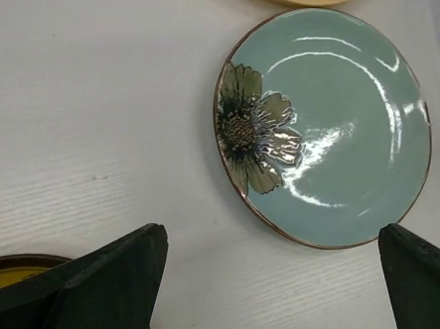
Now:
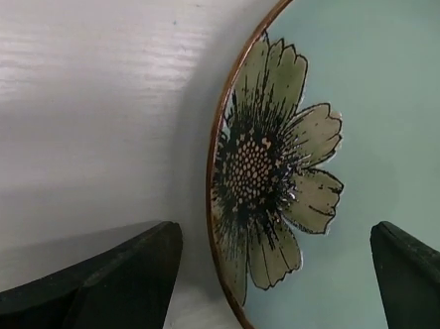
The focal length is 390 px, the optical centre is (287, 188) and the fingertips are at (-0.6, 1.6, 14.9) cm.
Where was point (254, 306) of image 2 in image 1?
[256, 202]
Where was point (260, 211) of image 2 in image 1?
[250, 152]
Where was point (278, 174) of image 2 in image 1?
[257, 133]
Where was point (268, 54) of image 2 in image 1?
[235, 72]
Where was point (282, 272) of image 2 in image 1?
[271, 186]
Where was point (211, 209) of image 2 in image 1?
[218, 144]
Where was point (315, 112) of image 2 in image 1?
[272, 98]
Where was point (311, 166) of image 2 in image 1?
[277, 127]
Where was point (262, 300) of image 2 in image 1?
[261, 199]
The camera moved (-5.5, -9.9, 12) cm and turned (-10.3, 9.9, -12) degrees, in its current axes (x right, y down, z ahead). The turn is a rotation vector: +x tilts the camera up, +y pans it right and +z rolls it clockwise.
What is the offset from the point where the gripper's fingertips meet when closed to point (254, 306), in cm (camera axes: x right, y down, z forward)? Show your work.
Match in image 1: (256, 202)
Lens distortion: small
Without the rotation = (256, 202) rotated by (10.3, -9.9, 12) degrees = (191, 117)
Parallax in y = 117 − 306 = -189 px
Pixels from centre = 117 − 188 = -71 px
Depth = (focal length × move down − pixels from centre × move ahead) / parallax = (390 × (-9.9) − (-71) × 12) / (-189) = (-3861 − (-852)) / (-189) = -3009 / (-189) = 15.9 cm
Right of the camera = (x − centre x) × depth / focal length = (254 − 287) × 15.9 / 390 = -1.3 cm
Down from the camera = (y − centre y) × depth / focal length = (306 − 188) × 15.9 / 390 = 4.8 cm
Offset = (right, down, depth) − fingertips = (-1.3, 4.8, 15.9) − (-0.6, 1.6, 14.9) = (-0.7, 3.2, 1.0) cm
Between the fingers? no
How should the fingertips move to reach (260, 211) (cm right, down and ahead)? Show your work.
Match in image 1: (250, 152)
Lens distortion: small
Without the rotation = (250, 152) rotated by (10.3, -9.9, 12) degrees = (195, 62)
Parallax in y = 62 − 211 = -149 px
Pixels from centre = 62 − 188 = -126 px
Depth = (focal length × move down − pixels from centre × move ahead) / parallax = (390 × (-9.9) − (-126) × 12) / (-149) = (-3861 − (-1512)) / (-149) = -2349 / (-149) = 15.8 cm
Right of the camera = (x − centre x) × depth / focal length = (260 − 287) × 15.8 / 390 = -1.1 cm
Down from the camera = (y − centre y) × depth / focal length = (211 − 188) × 15.8 / 390 = 0.9 cm
Offset = (right, down, depth) − fingertips = (-1.1, 0.9, 15.8) − (-0.6, 1.6, 14.9) = (-0.5, -0.7, 0.9) cm
Between the fingers? maybe
